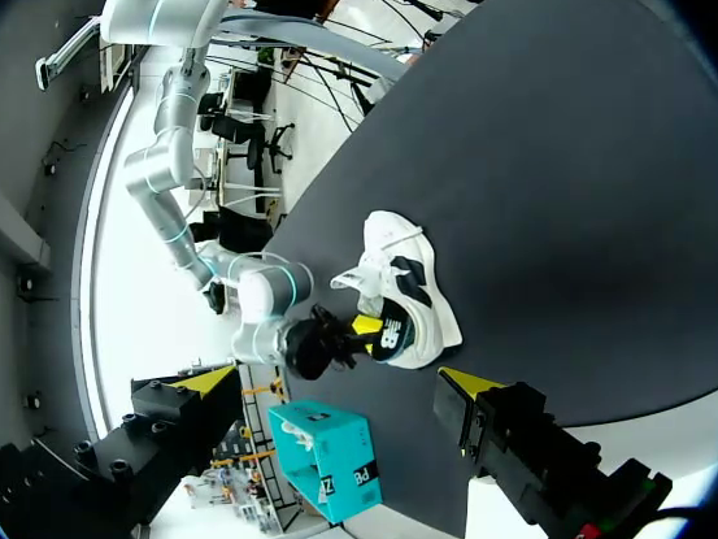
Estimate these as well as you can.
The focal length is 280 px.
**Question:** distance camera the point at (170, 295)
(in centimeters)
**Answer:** 276 cm.

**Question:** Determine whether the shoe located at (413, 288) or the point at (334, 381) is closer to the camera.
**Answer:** The shoe located at (413, 288).

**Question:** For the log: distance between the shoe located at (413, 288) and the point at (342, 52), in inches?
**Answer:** 33 in.

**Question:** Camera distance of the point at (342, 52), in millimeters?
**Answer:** 727 mm.

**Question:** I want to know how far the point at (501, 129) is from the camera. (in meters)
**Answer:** 0.33 m.

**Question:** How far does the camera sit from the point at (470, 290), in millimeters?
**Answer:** 395 mm.

